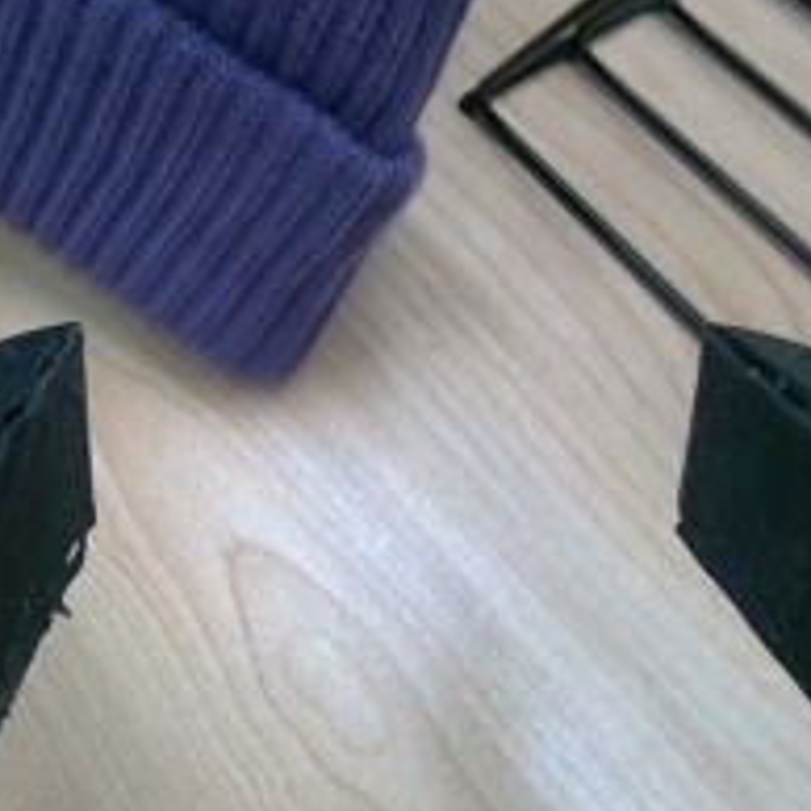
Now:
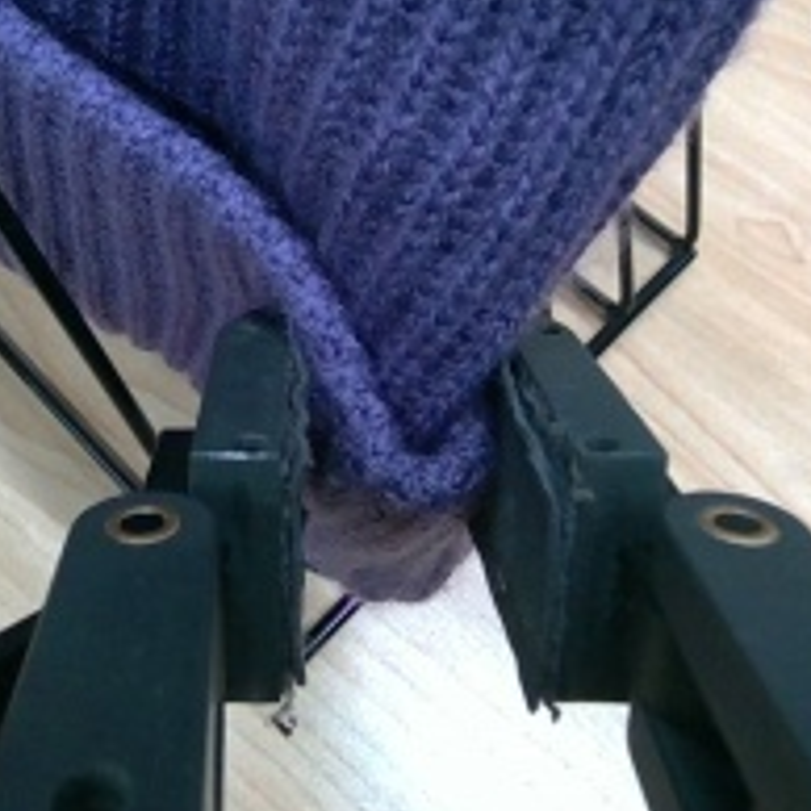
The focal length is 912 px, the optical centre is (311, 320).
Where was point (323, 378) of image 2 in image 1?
moved
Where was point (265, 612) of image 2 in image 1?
on the gripper
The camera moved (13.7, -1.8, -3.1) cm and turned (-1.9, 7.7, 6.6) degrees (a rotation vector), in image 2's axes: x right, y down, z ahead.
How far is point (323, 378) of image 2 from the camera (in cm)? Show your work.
In image 1: it moved, so can't triangulate
Depth by eye ≈ 8.5 cm
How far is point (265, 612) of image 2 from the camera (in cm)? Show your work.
In image 1: it moves with the camera, so can't triangulate
Depth by eye ≈ 7.2 cm
